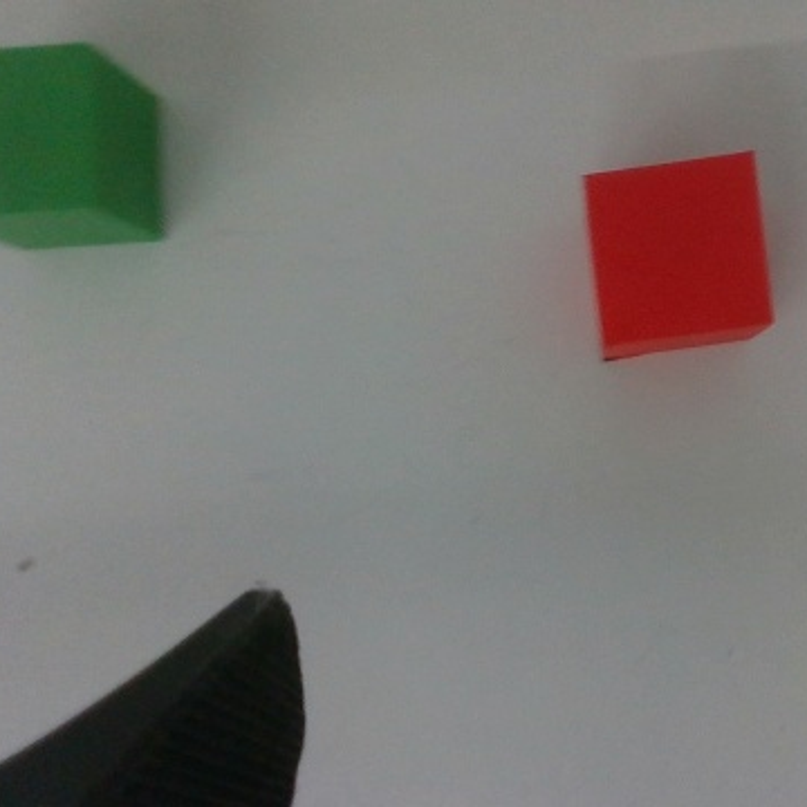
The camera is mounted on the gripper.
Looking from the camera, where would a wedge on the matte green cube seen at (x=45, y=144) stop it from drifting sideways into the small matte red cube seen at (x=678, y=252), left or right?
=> Right
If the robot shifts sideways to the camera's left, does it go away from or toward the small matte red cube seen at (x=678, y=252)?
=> Away from
